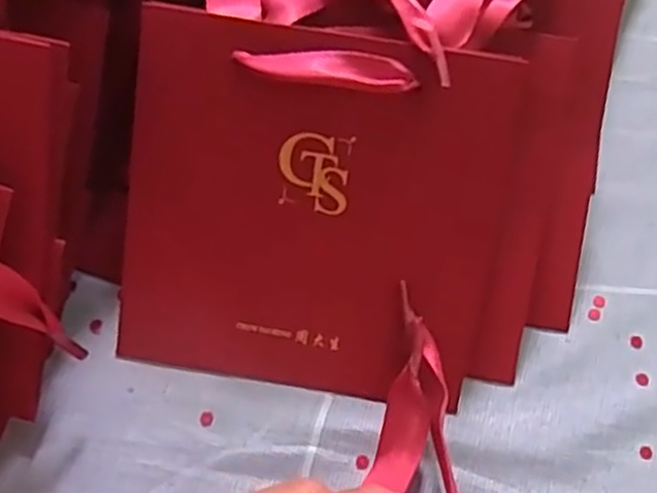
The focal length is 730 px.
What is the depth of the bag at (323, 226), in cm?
27.4
